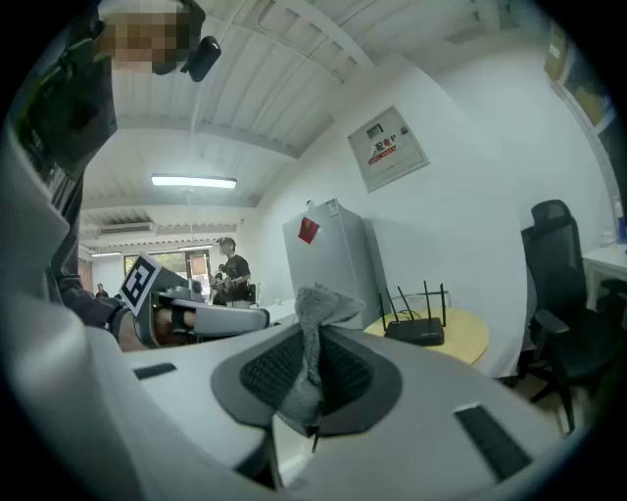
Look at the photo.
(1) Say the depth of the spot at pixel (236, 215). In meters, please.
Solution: About 3.49 metres.
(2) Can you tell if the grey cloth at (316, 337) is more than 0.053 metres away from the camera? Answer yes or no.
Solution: Yes.
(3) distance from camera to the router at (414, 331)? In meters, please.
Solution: About 0.54 metres.
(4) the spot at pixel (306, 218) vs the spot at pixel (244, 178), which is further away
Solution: The spot at pixel (244, 178).
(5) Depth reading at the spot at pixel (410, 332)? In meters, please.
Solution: About 0.55 metres.
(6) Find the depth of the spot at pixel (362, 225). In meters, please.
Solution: About 1.37 metres.
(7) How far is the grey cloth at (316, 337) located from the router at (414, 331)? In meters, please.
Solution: About 0.70 metres.
